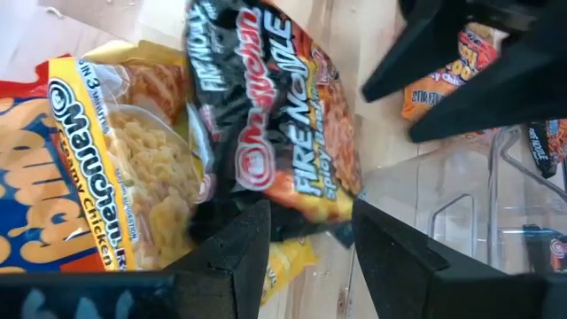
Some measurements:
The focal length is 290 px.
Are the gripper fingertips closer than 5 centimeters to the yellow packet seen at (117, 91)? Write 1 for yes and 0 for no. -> 0
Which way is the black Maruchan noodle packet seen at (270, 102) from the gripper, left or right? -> From what I can see, left.
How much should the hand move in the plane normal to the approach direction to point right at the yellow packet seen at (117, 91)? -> Go 76 millimeters to the left and 43 millimeters up.
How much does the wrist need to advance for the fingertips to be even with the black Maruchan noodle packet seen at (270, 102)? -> 41 millimeters.
